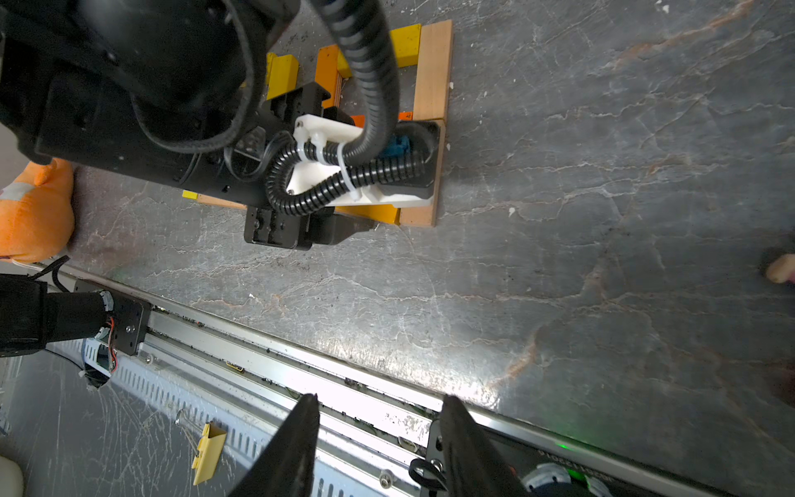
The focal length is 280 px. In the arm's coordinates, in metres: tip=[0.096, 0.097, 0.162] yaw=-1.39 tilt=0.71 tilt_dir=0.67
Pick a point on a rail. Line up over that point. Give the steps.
Rail: pixel (258, 361)
Where the gripper would land: (452, 339)
Gap right in the image ≈ -0.214 m
Gap up in the image ≈ -0.037 m
Image right, in the arm's axes = (cos(yaw), sin(yaw)) = (cos(-1.39), sin(-1.39)) = (0.180, -0.984)
Image up, in the arm's axes = (-sin(yaw), cos(yaw)) = (0.984, 0.180)
Move = gap right × image right + gap up × image up = -0.214 × (0.180, -0.984) + (-0.037) × (0.984, 0.180) = (-0.075, 0.204) m
Goal = tip + move = (0.096, 0.097) + (-0.075, 0.204) = (0.021, 0.301) m
Length of the move = √((-0.075)² + 0.204²) = 0.217 m
Lined up already (within 0.02 m)? 0.217 ≥ 0.02, so no
